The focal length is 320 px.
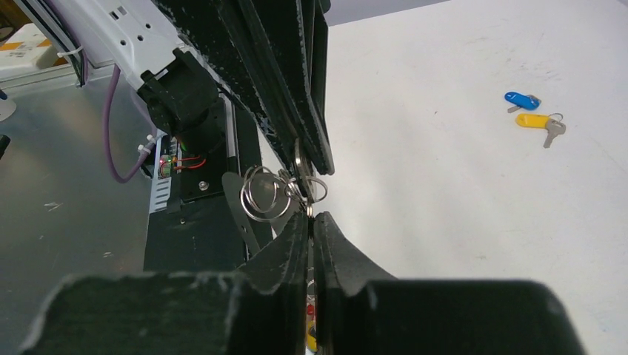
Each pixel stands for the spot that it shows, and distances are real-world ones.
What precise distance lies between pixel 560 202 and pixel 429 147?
16.8 cm

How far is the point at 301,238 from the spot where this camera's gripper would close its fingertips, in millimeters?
43

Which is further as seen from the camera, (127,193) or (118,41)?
(127,193)

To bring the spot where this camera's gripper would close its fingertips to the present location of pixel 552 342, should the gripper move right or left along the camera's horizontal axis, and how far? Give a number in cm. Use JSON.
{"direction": "right", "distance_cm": 2.3}

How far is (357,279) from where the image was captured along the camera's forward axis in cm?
7.3

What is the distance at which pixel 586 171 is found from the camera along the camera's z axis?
1.314 ft

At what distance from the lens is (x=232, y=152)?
1.600 ft

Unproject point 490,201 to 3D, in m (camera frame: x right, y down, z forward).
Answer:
(0.217, 0.026, 0.392)

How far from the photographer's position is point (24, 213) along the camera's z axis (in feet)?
1.531

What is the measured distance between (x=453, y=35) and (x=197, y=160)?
0.509 metres

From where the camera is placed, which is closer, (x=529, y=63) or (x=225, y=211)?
(x=225, y=211)

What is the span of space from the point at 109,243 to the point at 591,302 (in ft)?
1.845

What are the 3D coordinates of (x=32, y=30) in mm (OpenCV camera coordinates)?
(-954, -507, 1074)

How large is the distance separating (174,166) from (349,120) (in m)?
0.274

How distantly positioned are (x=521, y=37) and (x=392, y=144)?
344 millimetres

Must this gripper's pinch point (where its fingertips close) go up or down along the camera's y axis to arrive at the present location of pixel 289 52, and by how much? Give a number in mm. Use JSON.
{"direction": "up", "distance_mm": 63}

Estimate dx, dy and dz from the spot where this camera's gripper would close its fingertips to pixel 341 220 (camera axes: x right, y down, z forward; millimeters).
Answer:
(35, 33, 252)

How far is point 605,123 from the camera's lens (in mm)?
439

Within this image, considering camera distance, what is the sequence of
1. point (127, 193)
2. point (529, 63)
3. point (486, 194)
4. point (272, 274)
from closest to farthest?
point (272, 274)
point (486, 194)
point (127, 193)
point (529, 63)

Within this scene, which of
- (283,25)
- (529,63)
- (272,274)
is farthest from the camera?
(529,63)

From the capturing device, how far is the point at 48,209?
0.465 meters

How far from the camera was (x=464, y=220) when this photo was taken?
0.382 m

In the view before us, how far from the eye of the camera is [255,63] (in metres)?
0.112

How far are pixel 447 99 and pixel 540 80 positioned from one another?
15.2 cm

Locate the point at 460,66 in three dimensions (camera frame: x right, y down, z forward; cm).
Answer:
(24.7, -19.4, 53.9)

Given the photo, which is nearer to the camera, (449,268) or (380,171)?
(449,268)

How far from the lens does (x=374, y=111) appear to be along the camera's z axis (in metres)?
0.501
